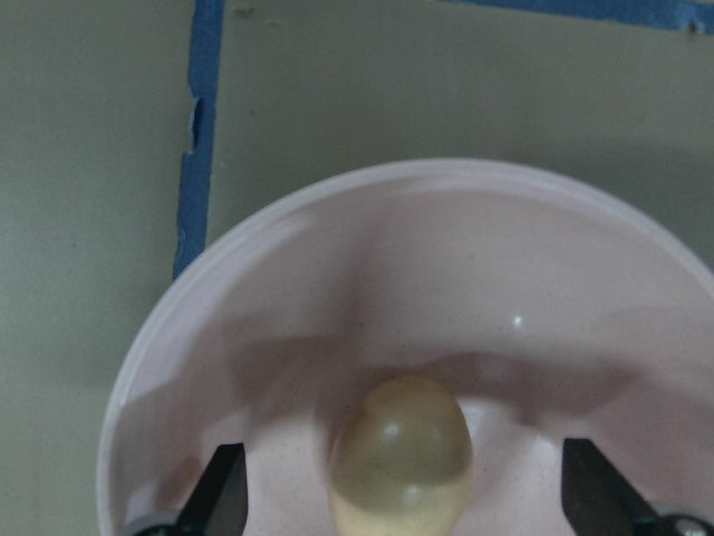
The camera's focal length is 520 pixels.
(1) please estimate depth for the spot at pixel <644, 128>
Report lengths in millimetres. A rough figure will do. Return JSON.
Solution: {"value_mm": 171}
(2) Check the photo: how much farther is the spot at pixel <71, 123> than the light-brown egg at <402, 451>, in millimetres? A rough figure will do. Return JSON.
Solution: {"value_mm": 23}
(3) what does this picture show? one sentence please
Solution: a gripper is reaching over a pale pink bowl with a smooth, egg-like object inside it.
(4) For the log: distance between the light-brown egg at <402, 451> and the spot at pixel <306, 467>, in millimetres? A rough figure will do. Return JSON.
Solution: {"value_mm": 42}
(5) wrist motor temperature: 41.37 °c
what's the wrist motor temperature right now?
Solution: it's 41.37 °c.
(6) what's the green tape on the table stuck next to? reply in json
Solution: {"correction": "the tape is blue, not green", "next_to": "the bowl"}
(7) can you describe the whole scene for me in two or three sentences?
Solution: a round, light pink bowl sits on a dull grey-green surface marked with strips of blue tape. inside it is a smooth, pale tan, egg-shaped object, with shadows falling across the bowl. two dark gripper fingers poke in from the bottom, one on each side of the object.
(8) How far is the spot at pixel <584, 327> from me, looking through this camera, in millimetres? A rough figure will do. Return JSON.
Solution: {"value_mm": 154}
